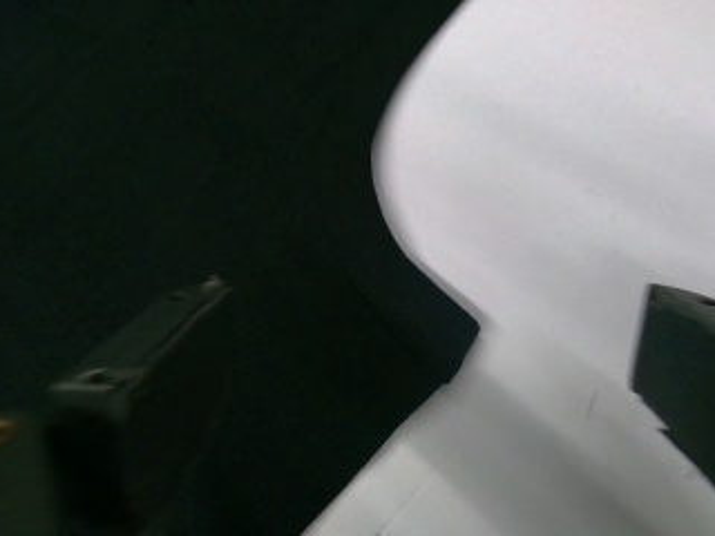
Input: How far away does point [633, 423] sit from the point where this was shot (inches)? Reply in plain English.
Output: Approximately 4.4 inches.
Input: Depth estimate for point [329, 300], please. (in inches) Reply in plain English.
Output: Depth: 5.6 inches.
Input: Guess how far point [186, 157] is from the lens. (in inches) Reply in plain English.
Output: The depth is 6.9 inches.
Input: Could you estimate how far point [526, 441] is from the camera (inches)? Reply in plain English.
Output: Maybe 4.6 inches.
Input: what depth is point [202, 184] at
(in inches) Reply in plain English.
Output: It's roughly 6.6 inches from the lens.
Input: How far does point [477, 72] lie from the point of view of this shot (inches)? Reply in plain English.
Output: About 6.4 inches from the camera.
Input: Less than 6 inches between the lens and point [7, 23]?
Output: no
